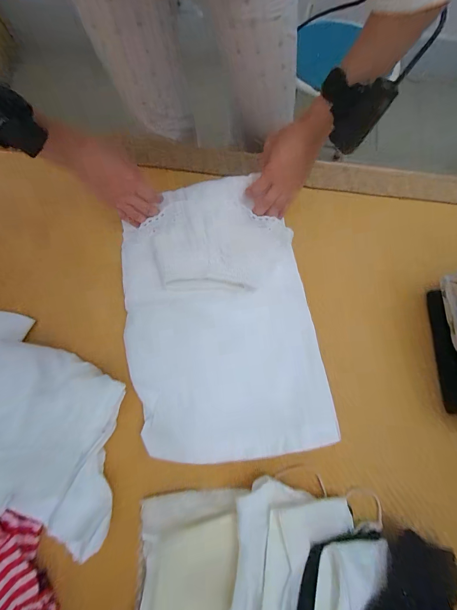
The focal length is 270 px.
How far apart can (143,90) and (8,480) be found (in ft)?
1.979

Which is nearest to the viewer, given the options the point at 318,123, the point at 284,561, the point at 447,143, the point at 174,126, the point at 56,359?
the point at 284,561

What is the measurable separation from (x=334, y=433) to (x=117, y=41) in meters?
0.624

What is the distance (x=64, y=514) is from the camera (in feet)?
1.129

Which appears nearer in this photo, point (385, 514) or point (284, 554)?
point (284, 554)

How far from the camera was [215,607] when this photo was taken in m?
0.302

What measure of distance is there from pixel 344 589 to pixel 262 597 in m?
0.092

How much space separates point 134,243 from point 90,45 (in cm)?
31.2

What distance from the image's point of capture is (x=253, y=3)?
361mm

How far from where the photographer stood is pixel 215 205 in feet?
1.425

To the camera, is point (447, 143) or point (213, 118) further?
point (447, 143)

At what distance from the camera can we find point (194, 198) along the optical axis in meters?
0.444

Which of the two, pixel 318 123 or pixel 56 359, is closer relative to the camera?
pixel 318 123

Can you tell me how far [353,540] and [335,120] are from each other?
1.675ft

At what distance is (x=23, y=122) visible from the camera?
276mm

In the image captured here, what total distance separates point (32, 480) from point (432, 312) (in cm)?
62.6

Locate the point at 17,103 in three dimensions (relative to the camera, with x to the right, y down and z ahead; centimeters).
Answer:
(-21.8, -20.8, 27.6)

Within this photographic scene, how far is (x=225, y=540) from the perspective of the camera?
0.337 metres

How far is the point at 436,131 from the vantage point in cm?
122.3

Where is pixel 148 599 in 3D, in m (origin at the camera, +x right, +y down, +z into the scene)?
(-0.095, 0.347, 0.314)

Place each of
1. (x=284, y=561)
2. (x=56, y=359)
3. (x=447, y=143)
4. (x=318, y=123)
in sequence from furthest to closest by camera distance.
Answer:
(x=447, y=143), (x=56, y=359), (x=318, y=123), (x=284, y=561)

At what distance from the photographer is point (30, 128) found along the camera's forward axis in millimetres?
282

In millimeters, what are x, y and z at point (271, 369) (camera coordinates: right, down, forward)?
(63, 95, 394)
